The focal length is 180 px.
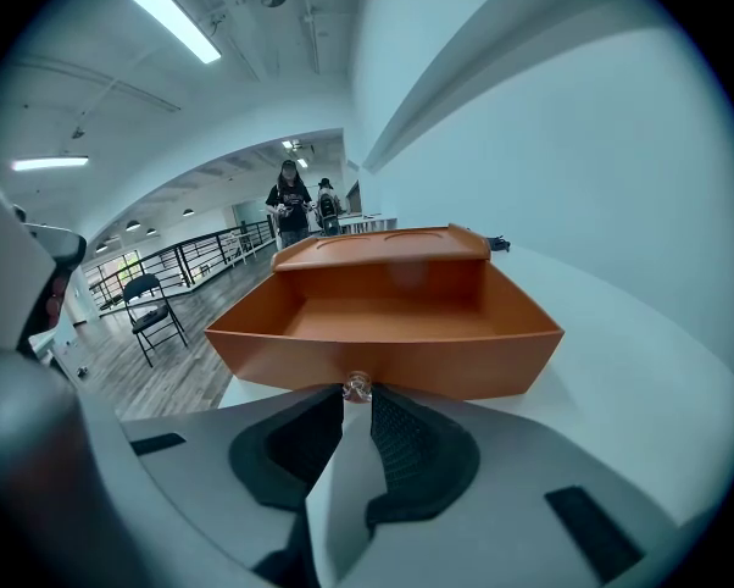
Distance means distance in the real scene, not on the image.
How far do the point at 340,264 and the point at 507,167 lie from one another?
0.73 metres

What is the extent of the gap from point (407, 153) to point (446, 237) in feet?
4.71

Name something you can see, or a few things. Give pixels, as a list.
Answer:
- small knob [356, 386]

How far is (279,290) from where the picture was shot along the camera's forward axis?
0.23m

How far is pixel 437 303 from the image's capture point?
8.83 inches

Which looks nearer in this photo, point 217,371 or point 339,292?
point 339,292

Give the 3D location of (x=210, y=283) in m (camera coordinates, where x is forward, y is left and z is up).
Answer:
(3.105, 3.229, 0.222)

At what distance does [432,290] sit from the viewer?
22.5 centimetres

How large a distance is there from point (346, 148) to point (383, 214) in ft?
3.81

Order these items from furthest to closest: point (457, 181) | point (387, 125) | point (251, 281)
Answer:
point (251, 281)
point (387, 125)
point (457, 181)

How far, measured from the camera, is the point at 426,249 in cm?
20.2

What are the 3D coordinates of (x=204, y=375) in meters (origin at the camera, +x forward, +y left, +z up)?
(1.058, 1.241, -0.624)

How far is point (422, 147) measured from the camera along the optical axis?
100.2cm

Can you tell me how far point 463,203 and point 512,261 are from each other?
605mm

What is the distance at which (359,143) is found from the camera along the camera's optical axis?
83.85 inches

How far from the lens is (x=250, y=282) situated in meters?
2.80

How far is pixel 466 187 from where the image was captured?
750mm

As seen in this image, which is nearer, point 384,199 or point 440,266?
point 440,266
